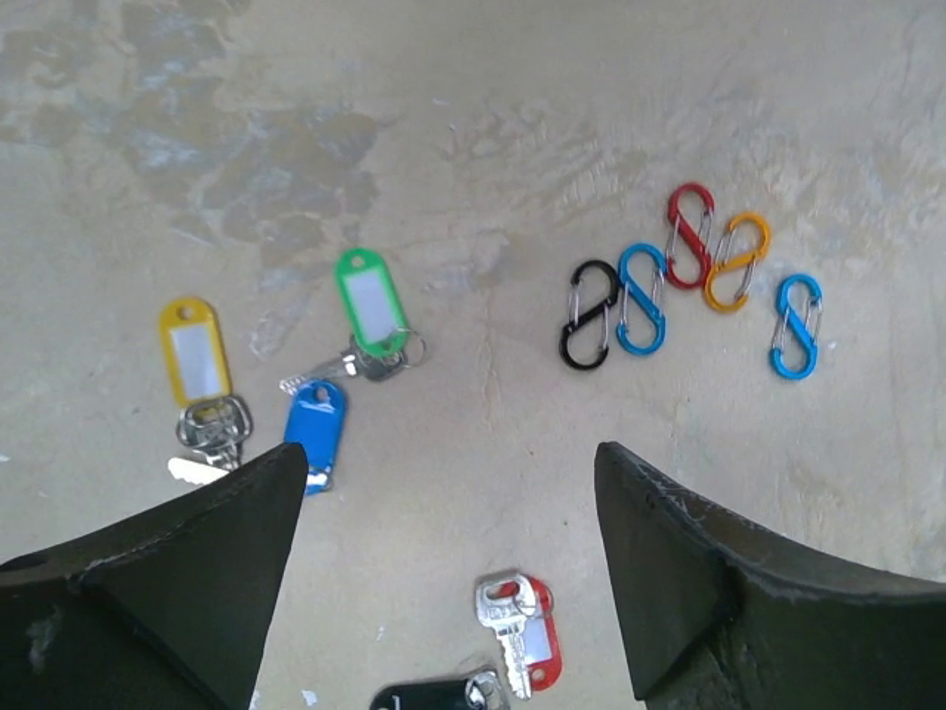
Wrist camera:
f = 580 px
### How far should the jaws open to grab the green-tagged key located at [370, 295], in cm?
2.3cm.

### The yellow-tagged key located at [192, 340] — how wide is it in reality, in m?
0.023m.

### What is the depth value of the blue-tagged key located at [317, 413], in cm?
24.0cm.

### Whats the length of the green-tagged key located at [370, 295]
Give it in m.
0.049m.

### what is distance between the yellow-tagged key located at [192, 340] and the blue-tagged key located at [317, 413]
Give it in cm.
5.9cm.

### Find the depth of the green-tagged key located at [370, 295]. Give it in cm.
24.8cm.

